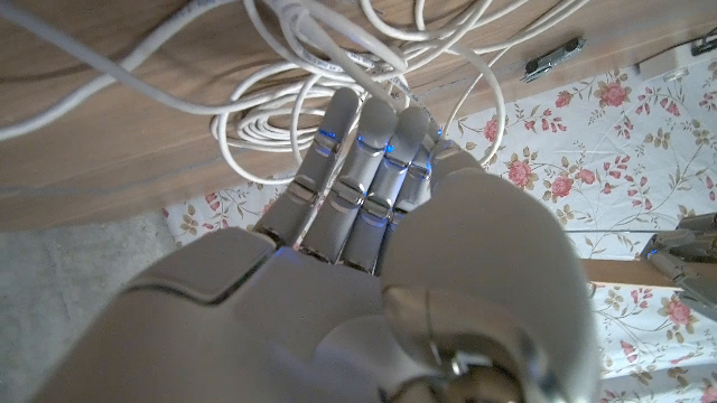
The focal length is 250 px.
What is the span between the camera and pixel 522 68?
37.9cm

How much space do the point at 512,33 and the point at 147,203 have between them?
64.7 centimetres

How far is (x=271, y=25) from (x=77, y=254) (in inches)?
25.59

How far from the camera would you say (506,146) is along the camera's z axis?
62.4cm

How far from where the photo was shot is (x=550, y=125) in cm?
62.0

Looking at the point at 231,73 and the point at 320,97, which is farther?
the point at 320,97

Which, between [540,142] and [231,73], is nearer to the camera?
[231,73]

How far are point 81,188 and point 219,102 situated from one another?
26.1cm

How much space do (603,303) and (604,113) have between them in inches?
17.49

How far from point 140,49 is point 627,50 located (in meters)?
0.720

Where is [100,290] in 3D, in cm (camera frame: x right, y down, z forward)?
(-54.7, 15.5, 51.9)

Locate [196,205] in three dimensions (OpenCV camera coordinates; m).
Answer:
(-0.425, -0.012, 0.637)

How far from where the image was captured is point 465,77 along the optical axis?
34.2cm

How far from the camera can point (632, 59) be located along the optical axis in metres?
0.556

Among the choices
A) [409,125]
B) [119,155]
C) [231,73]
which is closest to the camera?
[409,125]

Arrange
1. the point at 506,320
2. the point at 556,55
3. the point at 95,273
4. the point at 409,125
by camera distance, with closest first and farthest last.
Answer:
the point at 506,320
the point at 409,125
the point at 556,55
the point at 95,273

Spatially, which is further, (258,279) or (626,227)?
(626,227)

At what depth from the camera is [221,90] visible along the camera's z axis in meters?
0.196

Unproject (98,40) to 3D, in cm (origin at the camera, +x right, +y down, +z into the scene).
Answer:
(-13.0, -7.7, 12.3)

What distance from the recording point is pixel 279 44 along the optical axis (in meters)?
0.155

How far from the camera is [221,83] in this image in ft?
0.613

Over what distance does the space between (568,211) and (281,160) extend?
0.700 m

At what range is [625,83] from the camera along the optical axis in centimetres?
61.6
